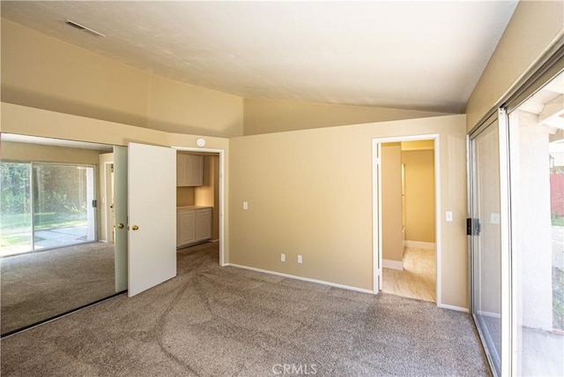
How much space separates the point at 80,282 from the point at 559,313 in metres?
4.56

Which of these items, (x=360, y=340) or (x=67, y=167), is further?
(x=67, y=167)

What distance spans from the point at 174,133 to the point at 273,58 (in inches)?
91.7

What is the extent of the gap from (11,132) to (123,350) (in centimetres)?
243

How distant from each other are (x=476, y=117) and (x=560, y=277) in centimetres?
176

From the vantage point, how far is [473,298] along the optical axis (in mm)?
2896

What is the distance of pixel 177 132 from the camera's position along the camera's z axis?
4617 mm

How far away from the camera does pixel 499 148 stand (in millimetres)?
1927

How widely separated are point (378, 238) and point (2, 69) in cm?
491

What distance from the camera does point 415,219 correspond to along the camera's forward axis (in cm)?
611

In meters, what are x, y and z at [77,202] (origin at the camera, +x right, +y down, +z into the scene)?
(-2.66, 0.18, 3.24)

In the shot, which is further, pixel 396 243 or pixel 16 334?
pixel 396 243

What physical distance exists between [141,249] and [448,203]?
4180 mm

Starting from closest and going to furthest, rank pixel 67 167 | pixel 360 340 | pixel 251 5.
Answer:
pixel 251 5
pixel 360 340
pixel 67 167

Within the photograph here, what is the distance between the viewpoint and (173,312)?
3.03 m

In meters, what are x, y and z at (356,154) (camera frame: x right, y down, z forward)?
(1.07, -0.48, 3.60)

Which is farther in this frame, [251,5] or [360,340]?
[360,340]

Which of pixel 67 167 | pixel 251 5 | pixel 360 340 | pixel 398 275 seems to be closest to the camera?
pixel 251 5

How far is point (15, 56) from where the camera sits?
2803 millimetres

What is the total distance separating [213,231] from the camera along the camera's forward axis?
679 cm

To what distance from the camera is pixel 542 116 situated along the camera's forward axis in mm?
1461

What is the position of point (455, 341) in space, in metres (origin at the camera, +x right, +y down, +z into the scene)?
(1.69, 1.49, 2.44)

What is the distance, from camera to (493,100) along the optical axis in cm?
196
